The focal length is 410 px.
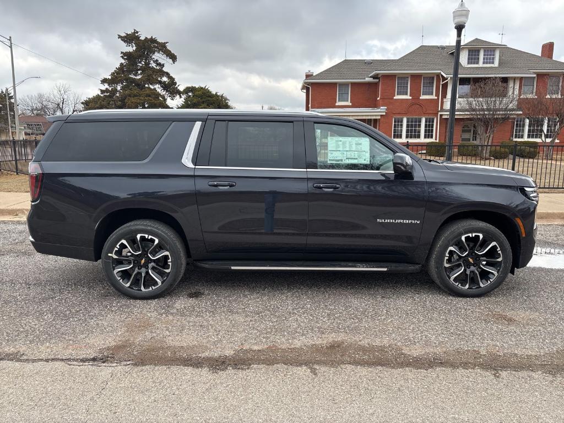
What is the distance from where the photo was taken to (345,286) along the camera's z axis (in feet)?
14.9

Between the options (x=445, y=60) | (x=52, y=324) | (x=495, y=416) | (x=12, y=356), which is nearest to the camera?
(x=495, y=416)

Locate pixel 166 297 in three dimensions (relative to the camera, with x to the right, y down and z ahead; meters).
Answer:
(-1.19, 0.89, 4.25)

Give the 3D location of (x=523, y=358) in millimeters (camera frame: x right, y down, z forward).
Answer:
(1787, 1090, 3033)

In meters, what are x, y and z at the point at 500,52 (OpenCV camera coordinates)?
(17.61, -12.81, 33.06)

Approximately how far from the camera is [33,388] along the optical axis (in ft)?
8.70

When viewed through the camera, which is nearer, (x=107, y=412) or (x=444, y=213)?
(x=107, y=412)

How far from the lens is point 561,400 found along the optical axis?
254cm

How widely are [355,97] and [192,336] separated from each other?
104 ft

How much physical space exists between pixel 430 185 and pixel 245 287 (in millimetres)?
2219

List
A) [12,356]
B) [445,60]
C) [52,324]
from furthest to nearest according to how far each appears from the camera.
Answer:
[445,60] → [52,324] → [12,356]

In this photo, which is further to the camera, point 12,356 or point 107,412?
point 12,356

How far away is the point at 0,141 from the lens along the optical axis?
14289 mm

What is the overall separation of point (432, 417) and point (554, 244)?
5.57 metres

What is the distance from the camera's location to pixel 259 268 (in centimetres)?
408

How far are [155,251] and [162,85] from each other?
41.3m

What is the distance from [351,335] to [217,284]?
1.82 meters

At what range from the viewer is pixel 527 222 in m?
4.11

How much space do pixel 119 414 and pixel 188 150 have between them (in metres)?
2.46

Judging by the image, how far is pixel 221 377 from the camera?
9.17 feet

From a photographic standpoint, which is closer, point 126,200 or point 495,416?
point 495,416

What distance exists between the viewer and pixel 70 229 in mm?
4094
